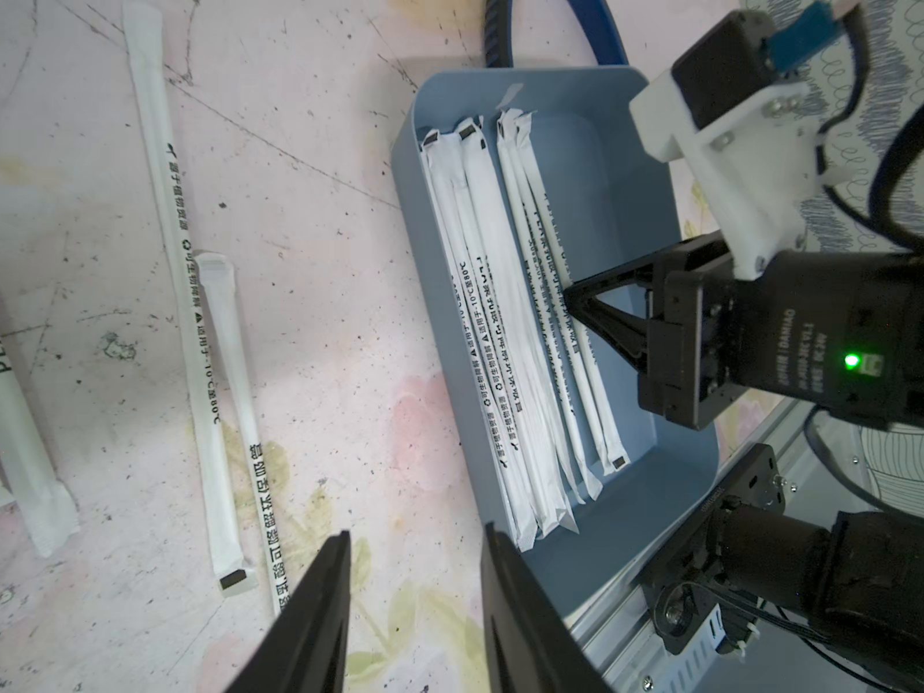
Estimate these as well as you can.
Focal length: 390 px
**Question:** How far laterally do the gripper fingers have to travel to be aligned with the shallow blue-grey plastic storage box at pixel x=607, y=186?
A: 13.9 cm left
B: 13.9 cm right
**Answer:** B

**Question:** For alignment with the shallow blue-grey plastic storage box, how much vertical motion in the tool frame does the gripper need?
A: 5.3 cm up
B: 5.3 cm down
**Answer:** A

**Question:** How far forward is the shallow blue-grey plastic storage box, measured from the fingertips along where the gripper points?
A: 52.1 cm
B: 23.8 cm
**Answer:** B

